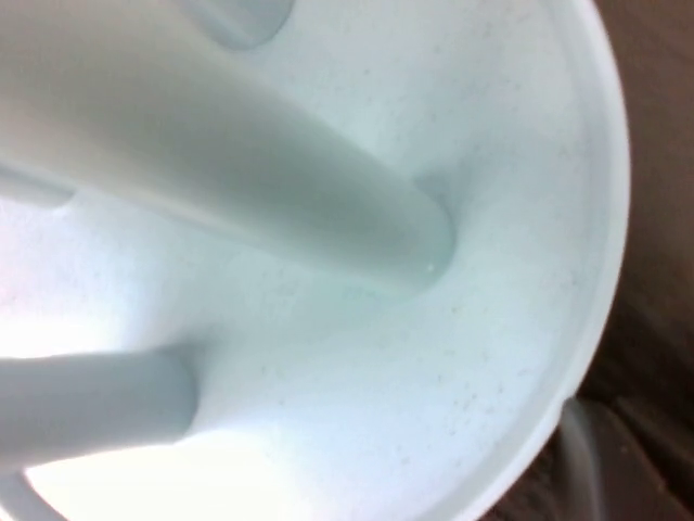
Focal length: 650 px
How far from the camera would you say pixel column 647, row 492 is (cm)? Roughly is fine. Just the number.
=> 8
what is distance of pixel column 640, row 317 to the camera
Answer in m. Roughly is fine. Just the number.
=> 0.15
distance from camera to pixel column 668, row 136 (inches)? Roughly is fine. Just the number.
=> 6
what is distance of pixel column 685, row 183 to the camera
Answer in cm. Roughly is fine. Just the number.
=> 15
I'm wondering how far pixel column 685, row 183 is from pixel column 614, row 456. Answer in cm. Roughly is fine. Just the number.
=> 9
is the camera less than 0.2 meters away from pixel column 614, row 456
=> yes
